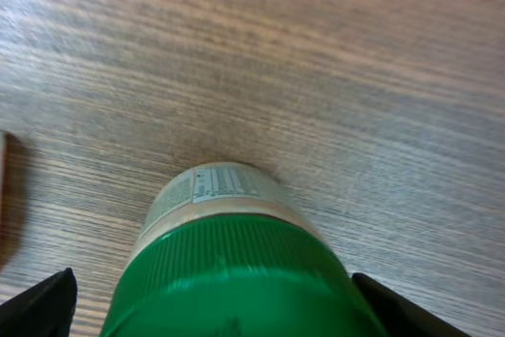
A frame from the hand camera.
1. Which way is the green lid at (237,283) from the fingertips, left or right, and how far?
right: 0.5 centimetres
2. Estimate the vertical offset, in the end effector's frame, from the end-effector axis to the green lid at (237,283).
up: 2.7 centimetres
